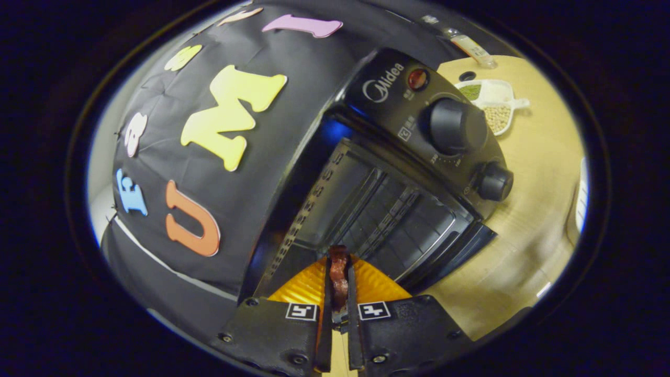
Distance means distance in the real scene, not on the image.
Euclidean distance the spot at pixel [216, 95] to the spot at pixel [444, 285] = 76.3 centimeters.
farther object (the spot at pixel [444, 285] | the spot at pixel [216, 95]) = The spot at pixel [216, 95].
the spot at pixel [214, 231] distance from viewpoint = 46.3 centimeters.
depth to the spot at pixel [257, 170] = 45.0 centimeters.
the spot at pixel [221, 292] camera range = 48.1 centimeters.
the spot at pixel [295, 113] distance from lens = 42.1 centimeters.
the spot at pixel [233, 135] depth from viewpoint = 41.2 centimeters.
